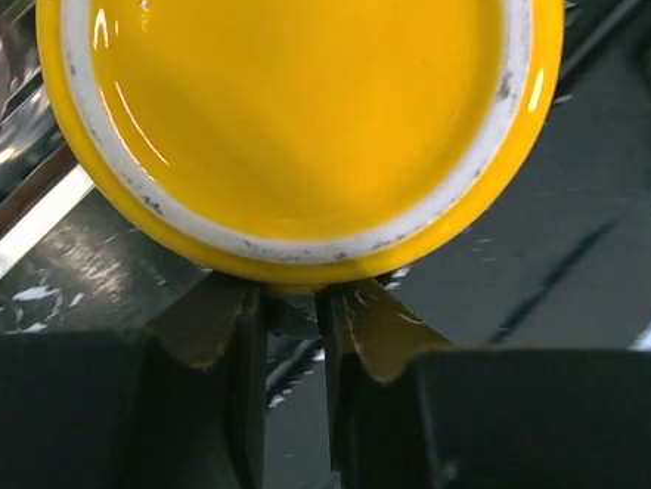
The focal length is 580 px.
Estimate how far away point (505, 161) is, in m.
0.088
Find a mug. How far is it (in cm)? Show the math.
Pixel: (300, 31)
Opposite edges: (42, 47), (561, 47)
Size in the image = 561 − 42 = 519 px
Actual size ≈ 7.8 cm
Distance = focal length × actual size / size in the image = 580 × 7.8 / 519 = 8.7 cm
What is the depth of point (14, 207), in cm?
21.7
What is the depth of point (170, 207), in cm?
9.2
